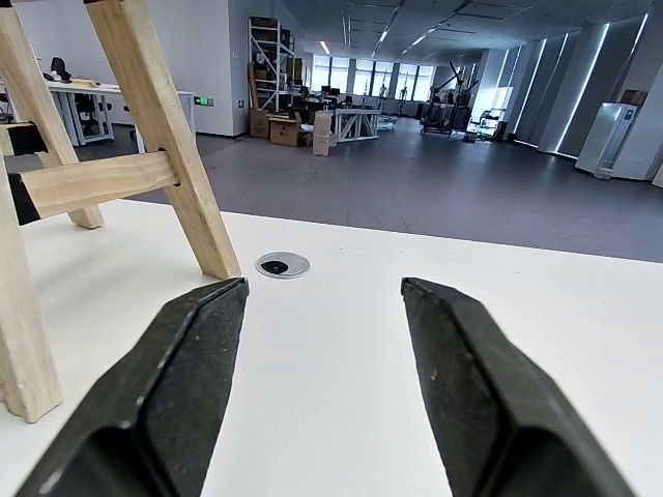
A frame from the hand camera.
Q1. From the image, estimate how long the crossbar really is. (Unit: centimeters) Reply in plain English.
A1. Measured along its longest side, the crossbar is about 9.5 centimetres.

